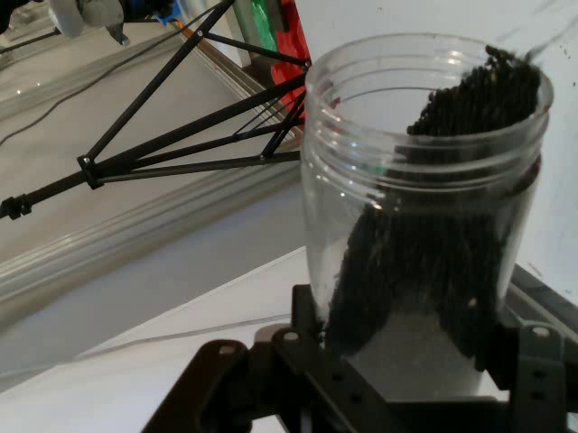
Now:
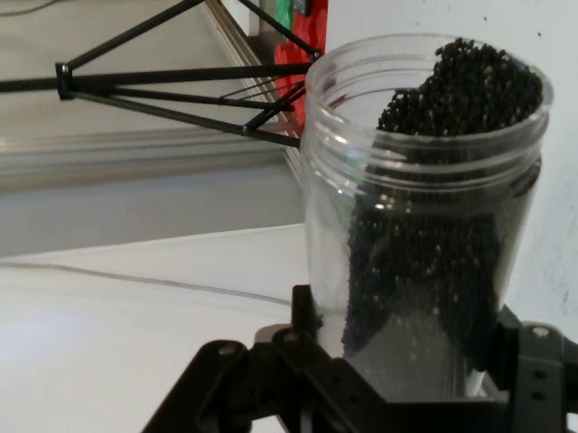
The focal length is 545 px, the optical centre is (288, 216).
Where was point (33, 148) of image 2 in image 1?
[84, 239]
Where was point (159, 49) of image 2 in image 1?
[168, 107]
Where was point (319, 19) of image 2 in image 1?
[298, 30]
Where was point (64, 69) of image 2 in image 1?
[86, 160]
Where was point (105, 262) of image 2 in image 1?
[178, 322]
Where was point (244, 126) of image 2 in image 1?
[260, 155]
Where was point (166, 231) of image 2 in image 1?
[224, 275]
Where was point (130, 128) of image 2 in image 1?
[163, 191]
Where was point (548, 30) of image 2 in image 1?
out of view
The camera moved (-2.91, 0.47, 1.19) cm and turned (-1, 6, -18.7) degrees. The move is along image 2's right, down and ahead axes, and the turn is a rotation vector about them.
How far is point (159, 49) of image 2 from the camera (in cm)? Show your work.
Match in image 1: (168, 107)
Lens distortion: small
Without the rotation = (168, 107) rotated by (1, -6, 18.7) degrees = (152, 51)
Disparity in x = 152 - 159 = -7 px, too small to triangulate
Depth: about 187.3 cm
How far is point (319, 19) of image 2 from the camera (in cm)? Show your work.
Match in image 1: (298, 30)
Lens distortion: small
Without the rotation = (298, 30) rotated by (1, -6, 18.7) degrees = (303, 24)
Disparity in x = 303 - 319 = -16 px
Pixels from centre = 303 - 288 = 15 px
Depth = (focal length * move right - pixels from centre * move ahead) / disparity = (545 * (-2.91) - 15 * 1.19) / (-16) = (-1585.95 - 17.85) / (-16) = -1603.8 / (-16) = 100.2 cm
